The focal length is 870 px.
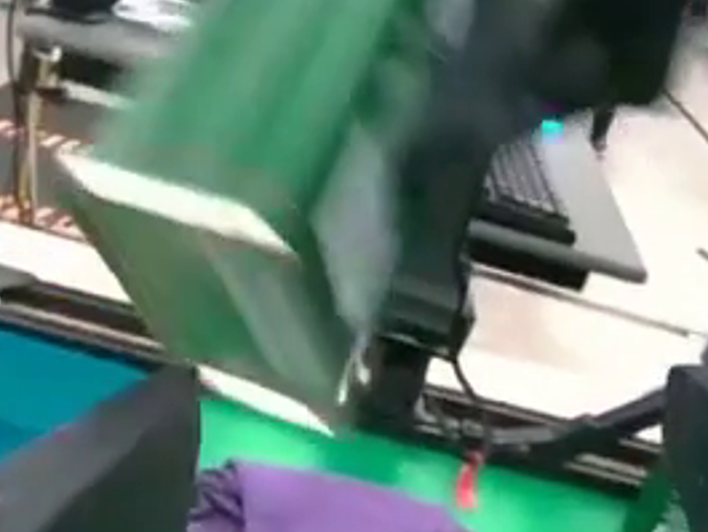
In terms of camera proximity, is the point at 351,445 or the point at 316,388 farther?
the point at 351,445

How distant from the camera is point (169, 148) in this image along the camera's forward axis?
4.06 inches

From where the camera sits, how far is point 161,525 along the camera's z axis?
0.091 metres

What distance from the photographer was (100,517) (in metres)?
0.076

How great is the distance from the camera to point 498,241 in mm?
1033

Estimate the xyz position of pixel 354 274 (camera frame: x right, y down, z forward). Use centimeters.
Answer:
(0.0, 0.1, 12.1)

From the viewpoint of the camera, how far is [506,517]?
0.676 m

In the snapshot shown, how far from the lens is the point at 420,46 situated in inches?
5.01

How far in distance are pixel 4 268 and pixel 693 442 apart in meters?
0.754

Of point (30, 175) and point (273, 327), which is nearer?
point (273, 327)

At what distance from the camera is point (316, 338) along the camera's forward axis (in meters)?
0.118

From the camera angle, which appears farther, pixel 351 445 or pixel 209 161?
pixel 351 445

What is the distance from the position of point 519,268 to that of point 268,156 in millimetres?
976

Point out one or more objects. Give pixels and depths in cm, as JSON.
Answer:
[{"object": "green label", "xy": [300, 110], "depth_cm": 10.5}]

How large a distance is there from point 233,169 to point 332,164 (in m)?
0.013

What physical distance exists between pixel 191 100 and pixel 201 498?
0.519 m

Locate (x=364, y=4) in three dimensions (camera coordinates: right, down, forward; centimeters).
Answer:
(0.1, -3.4, 11.2)

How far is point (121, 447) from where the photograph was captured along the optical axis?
8.1 centimetres
